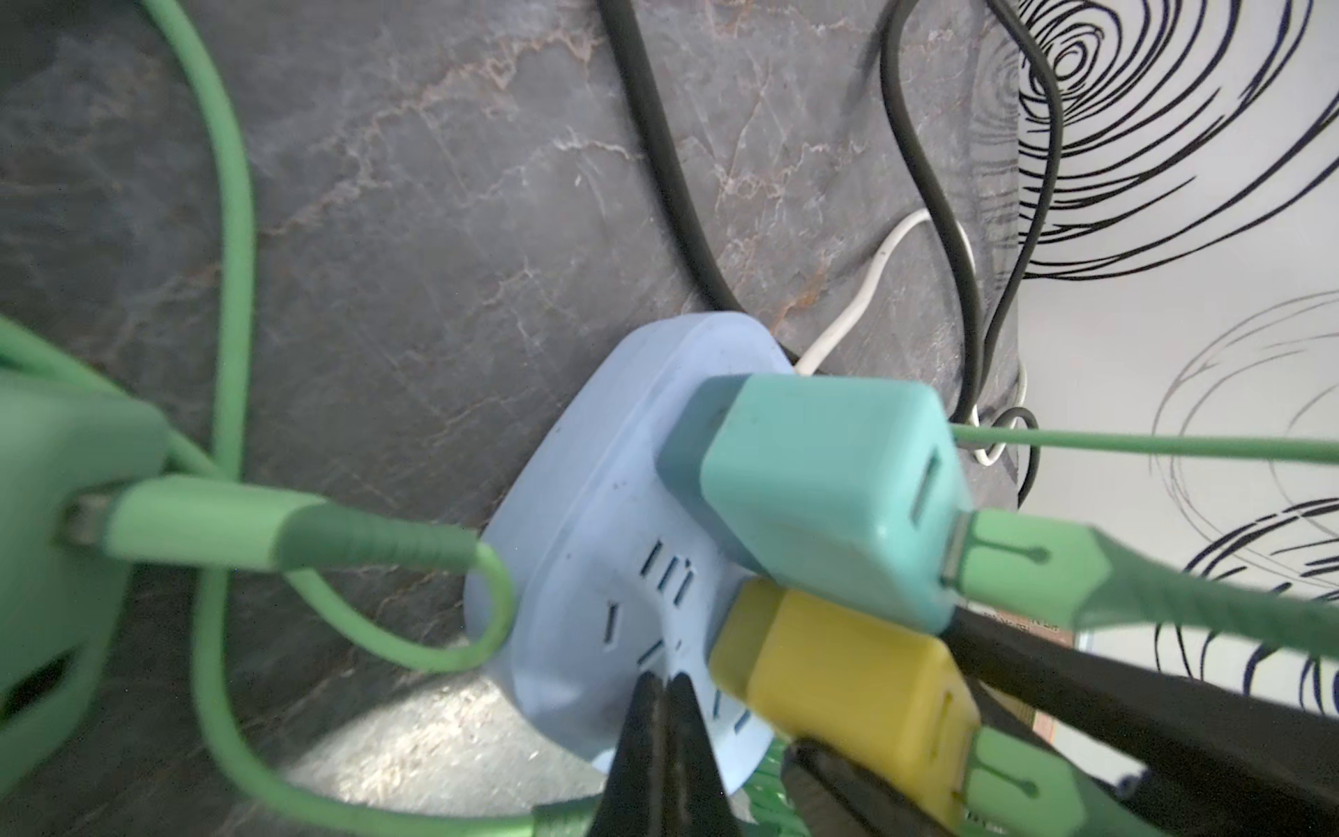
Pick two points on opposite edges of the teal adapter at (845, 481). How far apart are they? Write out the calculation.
True size ≈ 5.1 cm
Edge pixels: (675, 425), (960, 520)
Size in the image = √((960 - 675)² + (520 - 425)²) = 300 px
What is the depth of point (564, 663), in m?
0.084
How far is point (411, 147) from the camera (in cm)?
8.9
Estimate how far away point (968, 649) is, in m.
0.102
